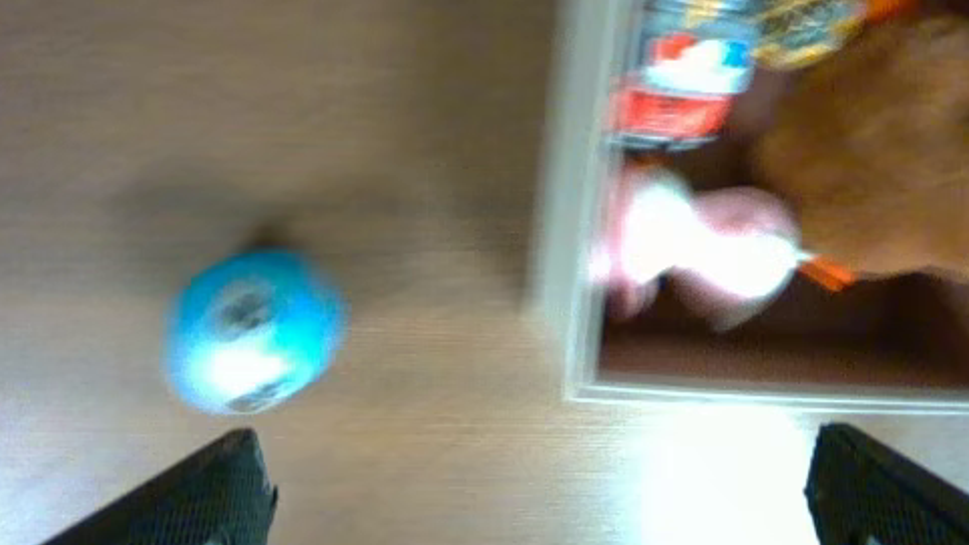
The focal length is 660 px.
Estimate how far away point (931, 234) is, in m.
0.249
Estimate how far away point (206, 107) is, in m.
0.268
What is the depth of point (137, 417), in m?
0.281
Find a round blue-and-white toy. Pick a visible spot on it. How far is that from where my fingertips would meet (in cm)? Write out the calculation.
Where the fingertips would meet: pixel (541, 461), depth ≈ 9.5 cm
Round blue-and-white toy: pixel (256, 322), depth ≈ 23.2 cm
Forward = object depth - fingertip depth = 23.2 - 9.5 = 13.7 cm
Right of the fingertips ≈ -10.3 cm
Down from the fingertips ≈ -0.1 cm
Distance = √(forward² + right² + down²) = √(13.7² + (-10.3)² + (-0.1)²) = 17.1 cm
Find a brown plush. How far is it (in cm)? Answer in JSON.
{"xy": [887, 159], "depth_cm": 25.1}
